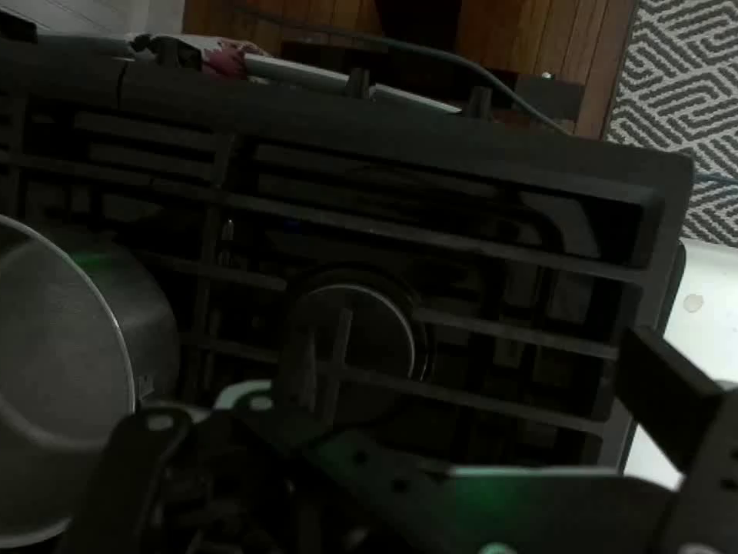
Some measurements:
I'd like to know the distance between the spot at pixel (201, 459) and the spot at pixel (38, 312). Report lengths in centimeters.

~36.0 cm

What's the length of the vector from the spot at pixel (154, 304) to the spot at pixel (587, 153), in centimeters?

~28.9 cm

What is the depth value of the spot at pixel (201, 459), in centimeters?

~11.0 cm

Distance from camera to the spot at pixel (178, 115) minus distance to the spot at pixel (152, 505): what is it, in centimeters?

~29.3 cm

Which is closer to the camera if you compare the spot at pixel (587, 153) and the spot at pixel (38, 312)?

the spot at pixel (587, 153)

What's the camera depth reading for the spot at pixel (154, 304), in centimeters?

~36.4 cm

